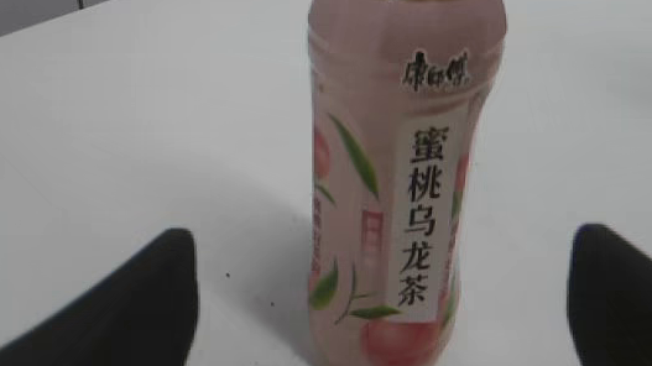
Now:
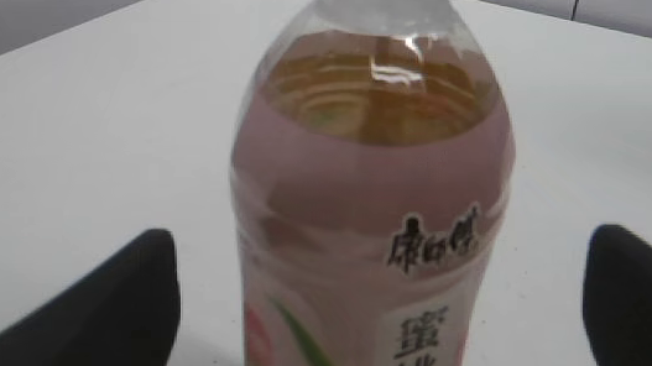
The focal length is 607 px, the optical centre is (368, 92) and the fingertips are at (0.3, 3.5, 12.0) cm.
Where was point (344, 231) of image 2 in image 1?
[374, 57]
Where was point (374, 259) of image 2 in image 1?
[393, 78]
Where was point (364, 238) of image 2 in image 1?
[387, 62]
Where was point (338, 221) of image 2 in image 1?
[371, 50]
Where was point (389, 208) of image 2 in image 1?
[404, 43]
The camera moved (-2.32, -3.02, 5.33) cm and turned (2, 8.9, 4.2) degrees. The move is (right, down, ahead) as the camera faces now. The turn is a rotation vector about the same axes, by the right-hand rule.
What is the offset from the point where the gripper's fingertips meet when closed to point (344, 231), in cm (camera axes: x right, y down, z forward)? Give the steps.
Match in image 1: (374, 57)
Lens distortion: small
With the camera's turn undone = (374, 57) rotated by (-2, -8.9, -4.2) degrees = (277, 81)
Shift in y = 81 − 231 = -150 px
Pixels from centre = 81 − 92 = -11 px
Depth = (focal length × move down − pixels from centre × move ahead) / shift = (607 × (-3.02) − (-11) × 5.33) / (-150) = (-1833.14 − (-58.63)) / (-150) = -1774.51 / (-150) = 11.8 cm
Right of the camera = (x − centre x) × depth / focal length = (344 − 368) × 11.8 / 607 = -0.5 cm
Down from the camera = (y − centre y) × depth / focal length = (231 − 92) × 11.8 / 607 = 2.7 cm
Offset = (right, down, depth) − fingertips = (-0.5, 2.7, 11.8) − (0.3, 3.5, 12.0) = (-0.8, -0.8, -0.2) cm
If I closed now, would that point be between the fingertips? yes
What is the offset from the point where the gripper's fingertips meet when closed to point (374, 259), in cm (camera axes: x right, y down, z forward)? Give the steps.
Match in image 1: (393, 78)
Lens distortion: small
With the camera's turn undone = (393, 78) rotated by (-2, -8.9, -4.2) degrees = (298, 101)
Shift in y = 101 − 259 = -158 px
Pixels from centre = 101 − 92 = 9 px
Depth = (focal length × move down − pixels from centre × move ahead) / shift = (607 × (-3.02) − 9 × 5.33) / (-158) = (-1833.14 − 47.97) / (-158) = -1881.11 / (-158) = 11.9 cm
Right of the camera = (x − centre x) × depth / focal length = (374 − 368) × 11.9 / 607 = 0.1 cm
Down from the camera = (y − centre y) × depth / focal length = (259 − 92) × 11.9 / 607 = 3.3 cm
Offset = (right, down, depth) − fingertips = (0.1, 3.3, 11.9) − (0.3, 3.5, 12.0) = (-0.2, -0.2, -0.1) cm
If I closed now, would that point be between the fingertips? yes
